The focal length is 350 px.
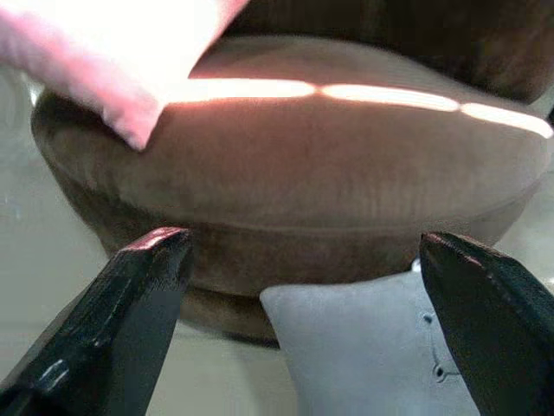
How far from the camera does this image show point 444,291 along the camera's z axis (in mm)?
91

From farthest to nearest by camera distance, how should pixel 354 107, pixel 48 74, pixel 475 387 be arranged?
1. pixel 354 107
2. pixel 48 74
3. pixel 475 387

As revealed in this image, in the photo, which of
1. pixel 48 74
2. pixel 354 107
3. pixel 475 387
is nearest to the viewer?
pixel 475 387

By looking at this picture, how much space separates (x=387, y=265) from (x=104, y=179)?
0.333 m

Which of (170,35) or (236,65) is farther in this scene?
(236,65)

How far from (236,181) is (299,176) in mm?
64

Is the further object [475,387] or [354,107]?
[354,107]

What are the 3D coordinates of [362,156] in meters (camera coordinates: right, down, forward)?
(0.088, -0.054, 0.380)

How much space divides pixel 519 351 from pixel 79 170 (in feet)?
1.473

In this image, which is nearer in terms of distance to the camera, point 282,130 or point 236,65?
point 282,130

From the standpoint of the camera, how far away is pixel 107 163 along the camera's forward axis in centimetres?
39.1

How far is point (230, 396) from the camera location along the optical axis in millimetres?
556

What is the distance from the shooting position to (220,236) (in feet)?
1.257

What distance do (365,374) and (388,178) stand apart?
19.9cm

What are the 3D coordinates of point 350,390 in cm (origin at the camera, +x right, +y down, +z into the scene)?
(7.0, 18.3, 35.2)

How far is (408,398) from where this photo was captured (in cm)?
34.3

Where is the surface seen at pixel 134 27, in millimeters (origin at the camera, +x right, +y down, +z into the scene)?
(-156, -193, 380)

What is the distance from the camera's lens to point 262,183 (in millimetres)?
364

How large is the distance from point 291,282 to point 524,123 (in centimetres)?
38.3

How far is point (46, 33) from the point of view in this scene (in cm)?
34.3

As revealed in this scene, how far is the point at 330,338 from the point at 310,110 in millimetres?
255

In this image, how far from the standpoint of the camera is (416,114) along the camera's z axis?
16.95 inches

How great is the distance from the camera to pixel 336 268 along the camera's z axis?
1.309 feet
